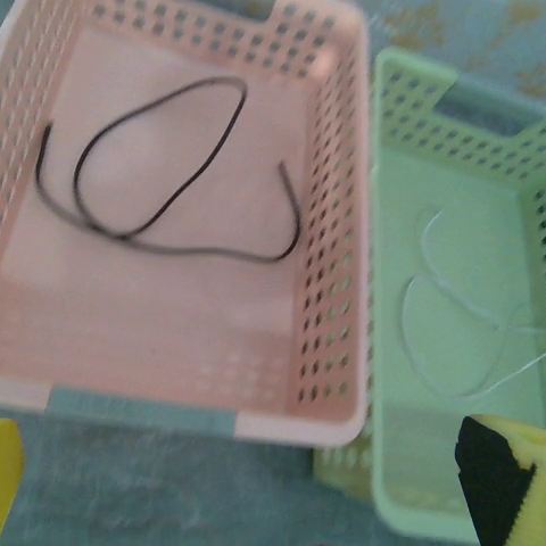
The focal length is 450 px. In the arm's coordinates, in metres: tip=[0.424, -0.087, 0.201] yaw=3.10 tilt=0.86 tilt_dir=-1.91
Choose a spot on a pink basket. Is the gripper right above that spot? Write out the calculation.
Pink basket: at (24, 312)
Where the gripper would land: (137, 443)
Gap right in the image ≈ -0.071 m
Gap up in the image ≈ 0.073 m
Image right, in the arm's axes = (cos(yaw), sin(yaw)) = (cos(3.10), sin(3.10)) = (-0.999, 0.042)
Image up, in the arm's axes = (-sin(yaw), cos(yaw)) = (-0.042, -0.999)
Move = gap right · image right + gap up · image up = -0.071 · (-0.999, 0.042) + 0.073 · (-0.042, -0.999) = (0.068, -0.076) m
Target = tip + move = (0.424, -0.087) + (0.068, -0.076) = (0.492, -0.163) m
Length of the move = √(0.068² + (-0.076)²) = 0.102 m
Lined up (within 0.02 m)? 0.102 ≥ 0.02, so no
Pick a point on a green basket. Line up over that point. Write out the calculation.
Green basket: at (489, 158)
Where the gripper would land: (137, 443)
Gap right in the image ≈ 0.276 m
Gap up in the image ≈ 0.222 m
Image right, in the arm's axes = (cos(yaw), sin(yaw)) = (cos(3.10), sin(3.10)) = (-0.999, 0.042)
Image up, in the arm's axes = (-sin(yaw), cos(yaw)) = (-0.042, -0.999)
Move = gap right · image right + gap up · image up = 0.276 · (-0.999, 0.042) + 0.222 · (-0.042, -0.999) = (-0.285, -0.210) m
Target = tip + move = (0.424, -0.087) + (-0.285, -0.210) = (0.139, -0.297) m
Length of the move = √((-0.285)² + (-0.210)²) = 0.354 m
Lined up to begin with (within 0.02 m)? 0.354 ≥ 0.02, so no
